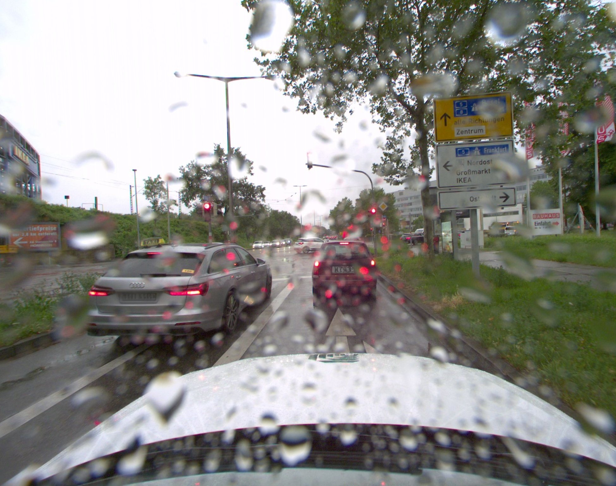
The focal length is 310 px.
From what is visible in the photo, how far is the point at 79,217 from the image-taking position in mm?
38563

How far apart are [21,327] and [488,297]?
811 cm

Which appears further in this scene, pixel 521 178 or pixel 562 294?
pixel 521 178

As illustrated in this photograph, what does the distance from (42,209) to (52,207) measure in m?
1.53

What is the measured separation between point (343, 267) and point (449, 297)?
246cm

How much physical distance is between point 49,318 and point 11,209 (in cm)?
3630

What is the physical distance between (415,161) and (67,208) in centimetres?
4280

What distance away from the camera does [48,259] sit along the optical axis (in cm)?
3333

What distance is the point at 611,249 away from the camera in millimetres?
12775

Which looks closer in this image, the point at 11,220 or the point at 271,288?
the point at 271,288

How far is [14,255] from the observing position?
2857cm

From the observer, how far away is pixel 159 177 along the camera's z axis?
4952 cm

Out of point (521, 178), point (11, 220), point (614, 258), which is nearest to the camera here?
point (521, 178)

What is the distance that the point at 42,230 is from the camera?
108ft

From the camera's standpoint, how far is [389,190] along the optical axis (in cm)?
816

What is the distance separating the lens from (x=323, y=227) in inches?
296

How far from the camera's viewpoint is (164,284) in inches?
168

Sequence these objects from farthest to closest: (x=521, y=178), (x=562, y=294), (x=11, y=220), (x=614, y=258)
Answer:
(x=11, y=220)
(x=614, y=258)
(x=521, y=178)
(x=562, y=294)

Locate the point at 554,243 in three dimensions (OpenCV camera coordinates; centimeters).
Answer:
(1303, 5, 1524)

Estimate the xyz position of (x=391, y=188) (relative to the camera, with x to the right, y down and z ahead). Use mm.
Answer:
(2297, -1486, 8212)

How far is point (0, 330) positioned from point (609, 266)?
51.8ft

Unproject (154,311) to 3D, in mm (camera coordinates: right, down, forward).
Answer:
(-2020, 900, 4262)

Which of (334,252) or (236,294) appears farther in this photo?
(334,252)
